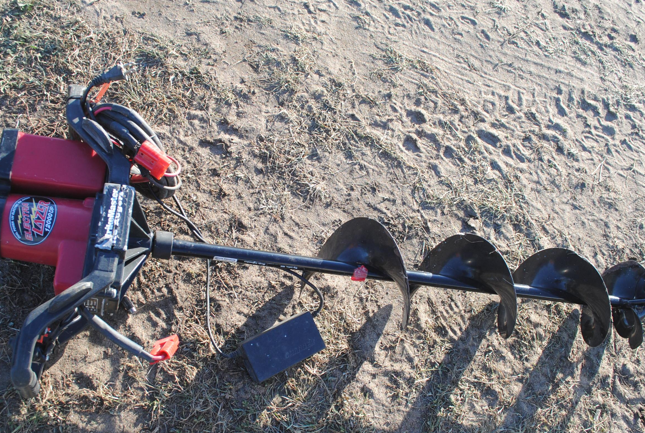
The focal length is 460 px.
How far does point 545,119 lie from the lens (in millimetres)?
4440

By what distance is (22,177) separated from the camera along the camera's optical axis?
241cm

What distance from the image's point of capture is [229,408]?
2.68 meters

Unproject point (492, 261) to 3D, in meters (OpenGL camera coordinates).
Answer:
(1.04, -0.28, -2.84)

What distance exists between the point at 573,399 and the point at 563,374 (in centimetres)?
17

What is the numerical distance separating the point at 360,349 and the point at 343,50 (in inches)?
105

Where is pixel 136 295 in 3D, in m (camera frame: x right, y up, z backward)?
(-1.18, -0.50, -2.88)

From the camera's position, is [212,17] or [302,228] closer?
[302,228]

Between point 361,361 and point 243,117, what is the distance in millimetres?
2037

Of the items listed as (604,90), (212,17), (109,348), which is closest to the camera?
(109,348)

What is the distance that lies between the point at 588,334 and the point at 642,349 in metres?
0.59

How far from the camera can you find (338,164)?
3669mm

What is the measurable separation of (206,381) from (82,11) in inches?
119

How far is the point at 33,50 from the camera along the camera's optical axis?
3.39m

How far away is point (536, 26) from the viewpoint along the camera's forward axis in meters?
5.03

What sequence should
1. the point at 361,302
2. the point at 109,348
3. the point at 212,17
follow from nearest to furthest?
the point at 109,348 < the point at 361,302 < the point at 212,17

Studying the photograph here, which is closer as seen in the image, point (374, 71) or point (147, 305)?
point (147, 305)

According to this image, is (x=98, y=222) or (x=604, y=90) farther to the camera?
(x=604, y=90)

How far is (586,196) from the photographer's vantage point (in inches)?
164

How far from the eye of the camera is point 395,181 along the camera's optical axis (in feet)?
12.2

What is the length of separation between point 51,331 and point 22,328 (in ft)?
1.51

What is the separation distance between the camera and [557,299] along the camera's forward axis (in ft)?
10.3

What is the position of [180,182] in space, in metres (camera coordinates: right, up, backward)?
(-0.94, 0.23, -3.03)
